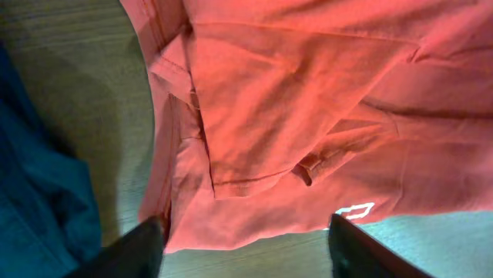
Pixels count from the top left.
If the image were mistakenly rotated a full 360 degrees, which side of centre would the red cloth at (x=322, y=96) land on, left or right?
right
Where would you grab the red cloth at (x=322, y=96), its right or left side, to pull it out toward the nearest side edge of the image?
right
